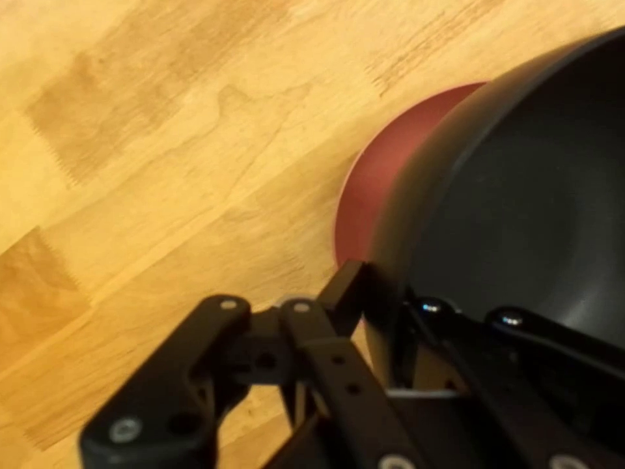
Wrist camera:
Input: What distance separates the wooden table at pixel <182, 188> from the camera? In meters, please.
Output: About 0.35 m from the camera.
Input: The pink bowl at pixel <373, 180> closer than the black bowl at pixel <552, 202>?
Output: No.
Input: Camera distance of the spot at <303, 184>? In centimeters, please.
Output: It's about 34 cm away.
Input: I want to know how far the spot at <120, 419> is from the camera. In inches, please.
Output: Roughly 3 in.
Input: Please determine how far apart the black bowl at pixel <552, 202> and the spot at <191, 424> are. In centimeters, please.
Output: My estimate is 18 cm.
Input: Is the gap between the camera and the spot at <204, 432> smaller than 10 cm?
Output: Yes.
